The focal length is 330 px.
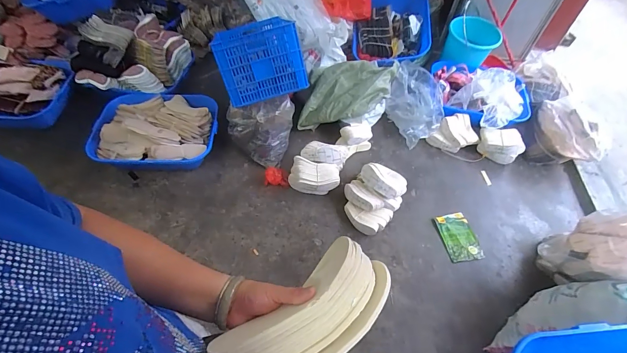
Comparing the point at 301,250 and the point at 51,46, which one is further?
the point at 51,46

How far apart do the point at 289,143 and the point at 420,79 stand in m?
0.927

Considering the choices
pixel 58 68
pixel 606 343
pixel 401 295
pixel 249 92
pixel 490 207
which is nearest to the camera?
pixel 606 343

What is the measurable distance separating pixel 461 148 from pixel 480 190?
0.960 ft

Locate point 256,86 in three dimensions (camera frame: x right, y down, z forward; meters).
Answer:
(-0.286, -0.449, 1.632)

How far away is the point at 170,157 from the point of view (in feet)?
5.432

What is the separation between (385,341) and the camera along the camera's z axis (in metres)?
1.349

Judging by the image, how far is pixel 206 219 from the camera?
1.626m

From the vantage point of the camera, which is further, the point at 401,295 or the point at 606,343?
the point at 401,295

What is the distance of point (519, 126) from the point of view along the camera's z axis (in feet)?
6.654

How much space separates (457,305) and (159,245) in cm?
138.5

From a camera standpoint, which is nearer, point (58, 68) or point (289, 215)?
point (289, 215)

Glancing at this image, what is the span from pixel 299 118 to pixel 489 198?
1.200 meters

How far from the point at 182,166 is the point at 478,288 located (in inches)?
62.87

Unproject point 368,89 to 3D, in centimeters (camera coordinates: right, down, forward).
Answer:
(31.6, -50.0, 187.1)

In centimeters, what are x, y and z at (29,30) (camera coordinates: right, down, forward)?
(-185.1, -94.9, 212.6)

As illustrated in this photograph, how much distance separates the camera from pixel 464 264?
5.103ft

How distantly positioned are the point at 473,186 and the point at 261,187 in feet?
3.996

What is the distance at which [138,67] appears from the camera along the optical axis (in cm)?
195.8

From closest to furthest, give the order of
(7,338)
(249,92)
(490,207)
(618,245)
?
(7,338) → (618,245) → (249,92) → (490,207)

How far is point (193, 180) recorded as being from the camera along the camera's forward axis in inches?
70.82

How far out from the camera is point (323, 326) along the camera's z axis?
1.267 feet

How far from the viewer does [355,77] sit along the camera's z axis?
195.4 cm
